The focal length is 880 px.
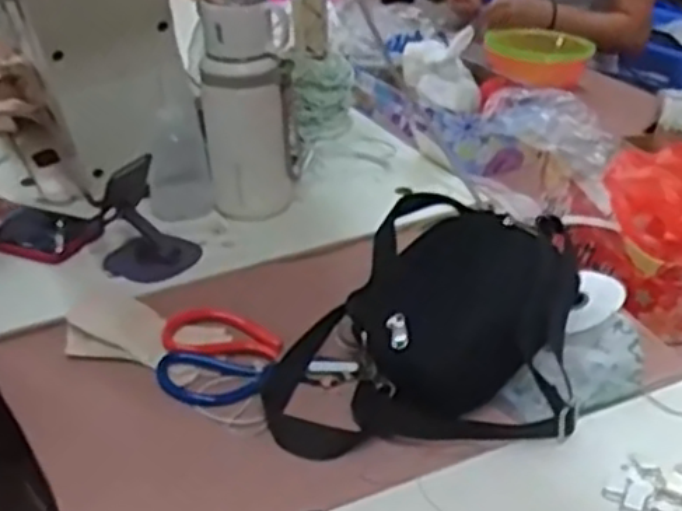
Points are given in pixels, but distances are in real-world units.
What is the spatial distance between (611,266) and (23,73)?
74.0 cm

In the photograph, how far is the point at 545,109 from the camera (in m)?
1.099

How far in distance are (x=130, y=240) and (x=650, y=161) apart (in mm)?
539

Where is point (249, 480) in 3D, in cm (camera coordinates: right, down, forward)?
(-6.6, 16.6, 64.6)

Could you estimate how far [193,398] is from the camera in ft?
2.458

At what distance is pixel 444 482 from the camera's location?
0.611 meters

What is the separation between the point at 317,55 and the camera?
107.0 cm

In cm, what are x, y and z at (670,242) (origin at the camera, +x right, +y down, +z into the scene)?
(33.4, -1.3, 87.6)

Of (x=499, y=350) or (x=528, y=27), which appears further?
(x=528, y=27)

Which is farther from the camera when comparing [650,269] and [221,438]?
[650,269]

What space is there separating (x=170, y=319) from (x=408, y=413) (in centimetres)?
23.5

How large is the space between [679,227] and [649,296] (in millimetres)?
76

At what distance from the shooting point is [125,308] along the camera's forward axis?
2.623 ft

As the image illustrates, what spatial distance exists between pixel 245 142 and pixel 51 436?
0.356m

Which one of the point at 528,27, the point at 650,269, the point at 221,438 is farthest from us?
the point at 528,27

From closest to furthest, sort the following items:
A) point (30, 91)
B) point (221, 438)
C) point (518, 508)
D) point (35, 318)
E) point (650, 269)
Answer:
point (518, 508), point (221, 438), point (35, 318), point (650, 269), point (30, 91)

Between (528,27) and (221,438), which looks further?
(528,27)

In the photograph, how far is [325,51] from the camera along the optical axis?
1.075 m

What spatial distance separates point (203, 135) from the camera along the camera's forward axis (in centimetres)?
92.1

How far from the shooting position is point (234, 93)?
88.1cm

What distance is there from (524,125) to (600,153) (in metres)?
0.099

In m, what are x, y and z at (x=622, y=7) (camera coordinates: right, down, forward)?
(0.555, -0.487, 1.723)

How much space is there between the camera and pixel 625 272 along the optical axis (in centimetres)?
90.5
